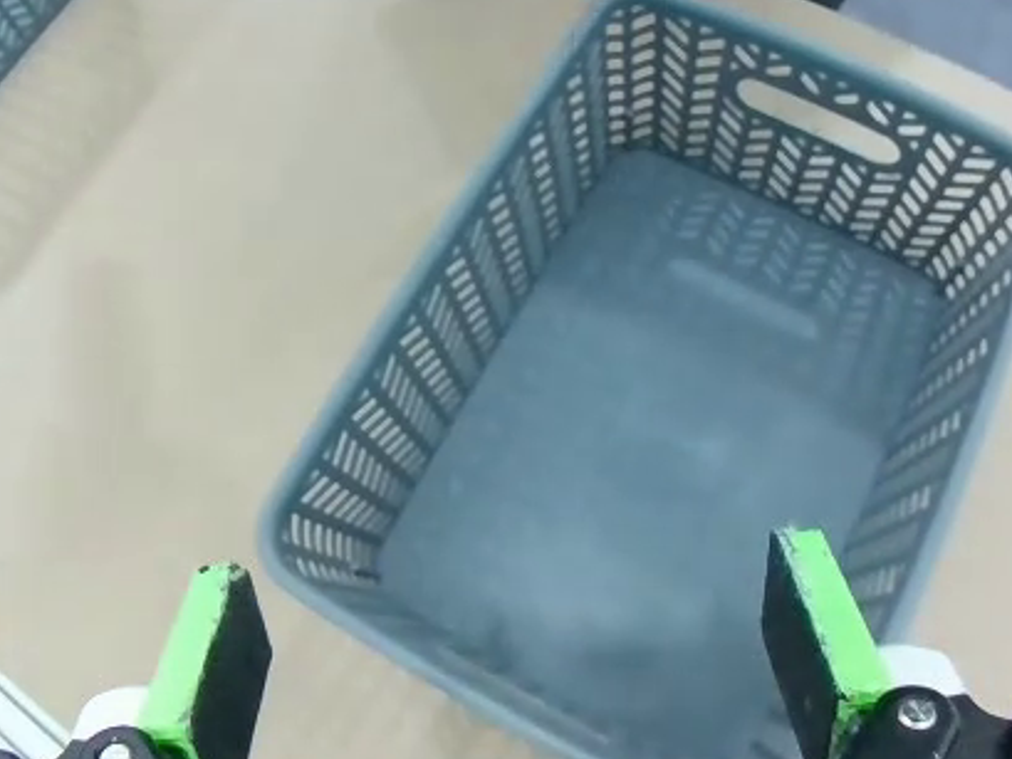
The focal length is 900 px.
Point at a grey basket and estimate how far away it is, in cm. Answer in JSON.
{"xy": [694, 330], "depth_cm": 46.0}
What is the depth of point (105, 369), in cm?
47.4
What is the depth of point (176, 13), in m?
0.570
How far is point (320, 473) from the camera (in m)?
0.331
